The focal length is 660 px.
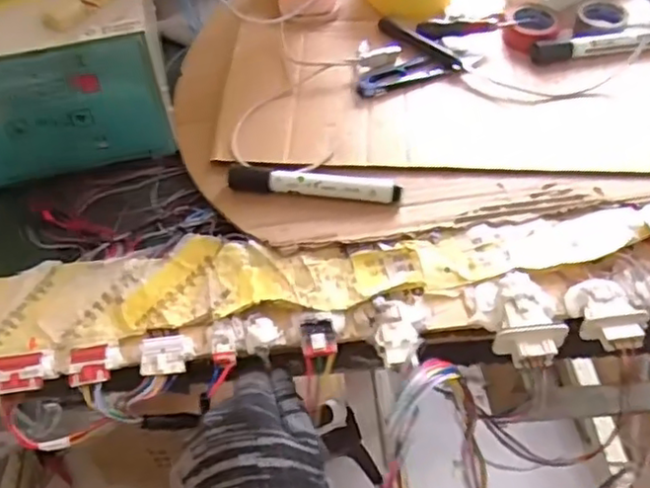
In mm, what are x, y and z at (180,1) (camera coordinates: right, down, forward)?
(-148, -249, 671)

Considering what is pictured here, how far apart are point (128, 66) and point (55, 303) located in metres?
0.178

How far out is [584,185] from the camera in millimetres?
505

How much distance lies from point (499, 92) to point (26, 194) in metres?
0.408

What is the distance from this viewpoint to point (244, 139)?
1.755 ft

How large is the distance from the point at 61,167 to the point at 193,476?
0.936ft

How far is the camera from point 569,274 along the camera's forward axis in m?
0.457

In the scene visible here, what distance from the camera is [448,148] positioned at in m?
0.525

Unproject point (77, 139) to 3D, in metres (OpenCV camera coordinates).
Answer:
(-0.195, -0.082, 0.512)

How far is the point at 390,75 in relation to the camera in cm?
58.5

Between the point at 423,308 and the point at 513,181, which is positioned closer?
the point at 423,308

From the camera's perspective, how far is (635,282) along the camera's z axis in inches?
17.65

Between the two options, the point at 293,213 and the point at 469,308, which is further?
the point at 293,213

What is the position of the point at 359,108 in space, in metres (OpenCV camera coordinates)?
(0.029, -0.115, 0.556)

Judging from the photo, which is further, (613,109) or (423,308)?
(613,109)

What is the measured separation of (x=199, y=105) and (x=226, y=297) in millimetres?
205

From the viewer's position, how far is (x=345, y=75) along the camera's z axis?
0.583 meters

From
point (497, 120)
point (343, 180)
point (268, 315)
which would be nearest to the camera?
point (268, 315)

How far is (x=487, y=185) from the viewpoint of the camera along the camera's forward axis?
0.505 meters

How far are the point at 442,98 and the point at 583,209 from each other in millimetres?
155

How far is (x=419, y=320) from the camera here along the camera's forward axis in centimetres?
44.0

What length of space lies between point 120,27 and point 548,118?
346 mm

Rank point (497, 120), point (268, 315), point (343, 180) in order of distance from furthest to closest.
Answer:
point (497, 120)
point (343, 180)
point (268, 315)
